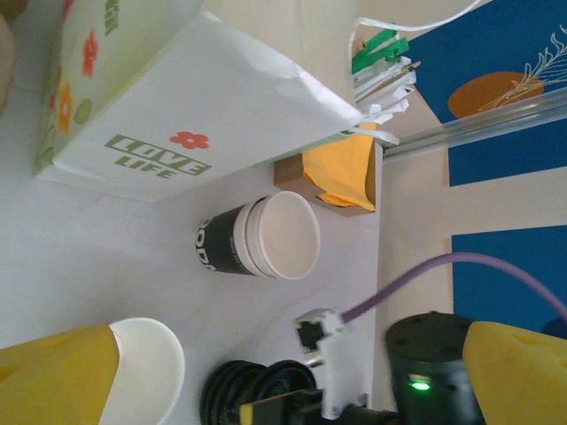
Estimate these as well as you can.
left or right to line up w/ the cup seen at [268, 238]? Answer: left
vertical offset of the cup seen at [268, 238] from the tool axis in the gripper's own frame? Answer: down by 89 mm
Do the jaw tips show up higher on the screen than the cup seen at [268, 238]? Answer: no
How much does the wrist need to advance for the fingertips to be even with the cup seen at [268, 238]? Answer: around 209 mm
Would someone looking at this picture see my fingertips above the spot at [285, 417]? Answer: yes
